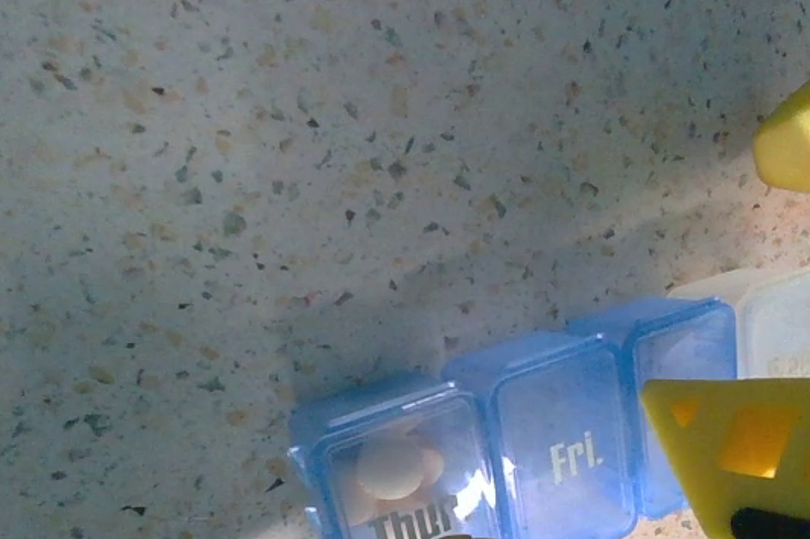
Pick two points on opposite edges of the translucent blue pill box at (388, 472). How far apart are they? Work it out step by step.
Physical span ≈ 2.9 cm
Edges: (309, 493), (486, 446)
Span in the image = √((486 - 309)² + (493 - 446)²) = 183 px
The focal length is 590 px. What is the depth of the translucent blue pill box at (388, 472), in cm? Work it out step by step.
Distance from the camera = focal length · physical span / span in the image = 590 · 2.9 / 183 = 9.3 cm
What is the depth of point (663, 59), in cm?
12.5
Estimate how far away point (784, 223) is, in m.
0.150
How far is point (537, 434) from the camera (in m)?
0.101
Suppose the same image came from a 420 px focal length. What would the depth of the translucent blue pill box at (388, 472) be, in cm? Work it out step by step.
Distance from the camera = focal length · physical span / span in the image = 420 · 2.9 / 183 = 6.7 cm
